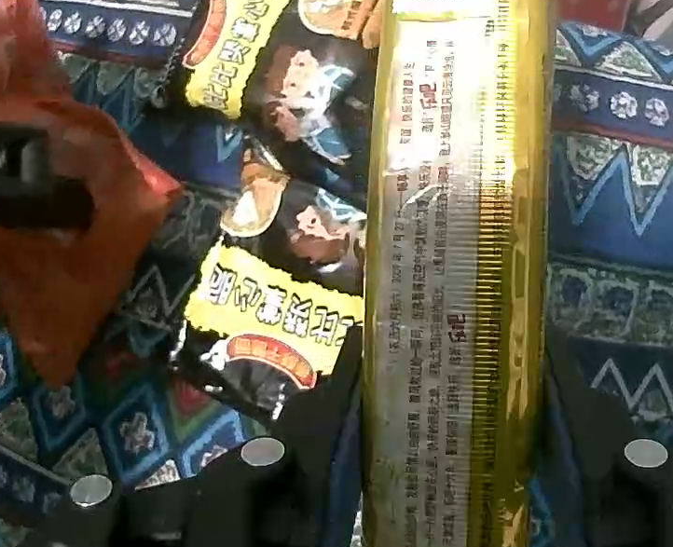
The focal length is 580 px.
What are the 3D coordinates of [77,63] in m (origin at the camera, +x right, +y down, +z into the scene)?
(-0.130, -0.095, 0.246)

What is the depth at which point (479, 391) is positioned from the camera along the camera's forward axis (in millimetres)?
92

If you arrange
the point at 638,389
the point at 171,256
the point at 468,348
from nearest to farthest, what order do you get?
1. the point at 468,348
2. the point at 638,389
3. the point at 171,256

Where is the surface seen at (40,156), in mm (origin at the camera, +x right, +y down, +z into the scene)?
(-81, -28, 138)

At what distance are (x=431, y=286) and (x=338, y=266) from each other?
8.6 cm

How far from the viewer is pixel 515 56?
0.09 m

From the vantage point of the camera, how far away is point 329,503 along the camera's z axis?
0.08m

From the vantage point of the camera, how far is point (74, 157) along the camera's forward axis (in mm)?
193

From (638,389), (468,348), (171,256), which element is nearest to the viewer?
(468,348)

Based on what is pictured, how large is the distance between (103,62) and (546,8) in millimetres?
220

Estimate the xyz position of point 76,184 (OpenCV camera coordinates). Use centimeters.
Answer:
(-8.8, -2.6, 17.8)

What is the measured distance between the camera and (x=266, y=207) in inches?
7.35

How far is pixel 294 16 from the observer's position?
19.3 cm

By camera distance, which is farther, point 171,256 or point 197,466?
point 171,256

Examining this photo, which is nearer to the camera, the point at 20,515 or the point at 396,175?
the point at 396,175

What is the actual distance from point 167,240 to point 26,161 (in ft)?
0.31

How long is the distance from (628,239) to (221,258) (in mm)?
148

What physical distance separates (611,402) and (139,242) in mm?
169

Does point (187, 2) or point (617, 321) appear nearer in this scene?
point (617, 321)

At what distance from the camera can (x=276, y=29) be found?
0.20m

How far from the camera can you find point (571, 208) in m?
0.20

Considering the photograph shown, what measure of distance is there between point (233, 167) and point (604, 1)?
0.51 meters

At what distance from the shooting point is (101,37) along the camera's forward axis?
0.24 metres
